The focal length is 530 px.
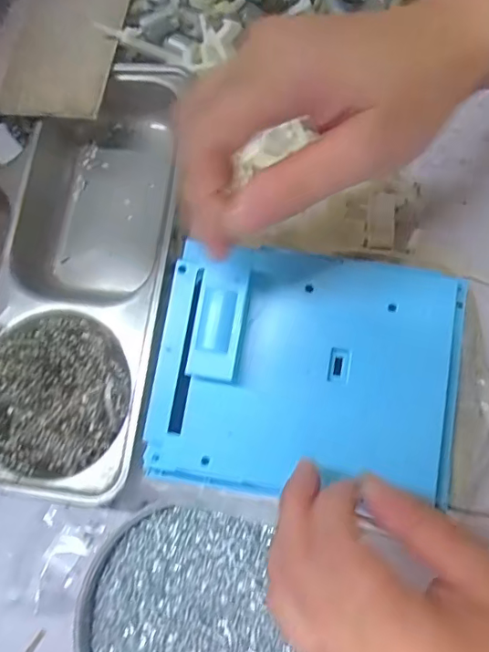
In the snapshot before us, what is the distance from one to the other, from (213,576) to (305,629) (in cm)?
11.7

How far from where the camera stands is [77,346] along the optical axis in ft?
1.085

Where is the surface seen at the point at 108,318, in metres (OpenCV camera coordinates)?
(-0.084, -0.004, 0.331)

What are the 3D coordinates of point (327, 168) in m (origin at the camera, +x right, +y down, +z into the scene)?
(0.032, -0.060, 0.198)

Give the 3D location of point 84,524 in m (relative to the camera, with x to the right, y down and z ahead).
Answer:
(-0.099, 0.123, 0.334)

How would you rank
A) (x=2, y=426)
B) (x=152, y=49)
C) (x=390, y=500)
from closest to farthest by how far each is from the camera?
(x=390, y=500) → (x=2, y=426) → (x=152, y=49)

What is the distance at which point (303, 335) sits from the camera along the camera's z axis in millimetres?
278

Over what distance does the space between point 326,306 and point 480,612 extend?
15.0 cm

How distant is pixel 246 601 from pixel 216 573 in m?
0.023

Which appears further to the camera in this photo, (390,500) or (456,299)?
(456,299)

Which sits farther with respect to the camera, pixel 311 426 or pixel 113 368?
pixel 113 368

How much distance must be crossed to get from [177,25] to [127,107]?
6.5cm

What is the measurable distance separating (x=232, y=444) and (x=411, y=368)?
0.329 feet

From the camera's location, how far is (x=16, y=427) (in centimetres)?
31.9

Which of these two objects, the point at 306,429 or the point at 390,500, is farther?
the point at 306,429

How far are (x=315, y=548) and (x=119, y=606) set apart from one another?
16.7 centimetres

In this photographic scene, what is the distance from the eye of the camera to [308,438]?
0.268 metres

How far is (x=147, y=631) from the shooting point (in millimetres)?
297

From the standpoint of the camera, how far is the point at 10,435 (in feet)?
1.045

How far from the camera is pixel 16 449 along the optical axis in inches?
12.46

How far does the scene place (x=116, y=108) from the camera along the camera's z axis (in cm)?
38.5

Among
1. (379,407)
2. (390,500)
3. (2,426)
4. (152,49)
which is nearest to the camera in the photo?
(390,500)

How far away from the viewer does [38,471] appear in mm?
312
